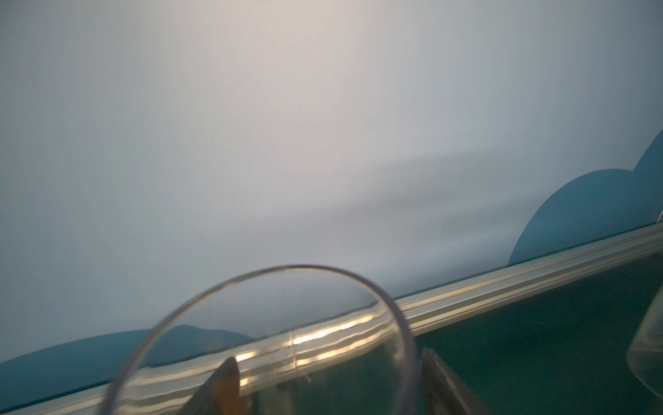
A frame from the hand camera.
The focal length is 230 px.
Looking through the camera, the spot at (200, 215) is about 20 cm away.
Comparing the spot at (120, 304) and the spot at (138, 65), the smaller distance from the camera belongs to the spot at (138, 65).
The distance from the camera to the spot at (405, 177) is 24 cm.
